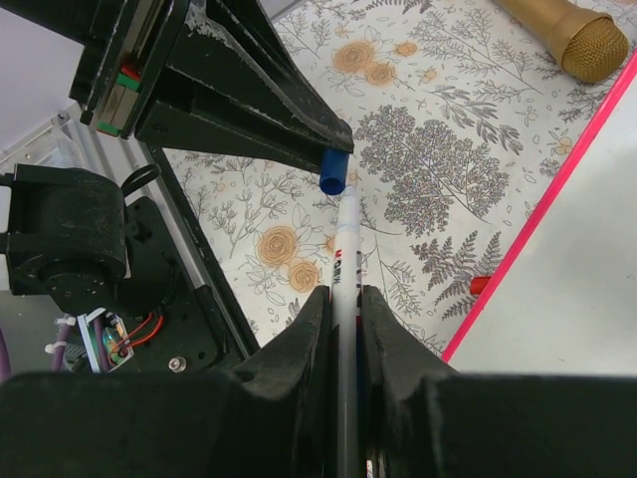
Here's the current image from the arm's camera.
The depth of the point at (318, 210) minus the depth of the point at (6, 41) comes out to -3.8 inches.
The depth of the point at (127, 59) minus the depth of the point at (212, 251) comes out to -10.5 inches.
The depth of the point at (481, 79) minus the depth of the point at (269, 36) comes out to 8.1 inches.
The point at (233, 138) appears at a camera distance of 6.9 inches.
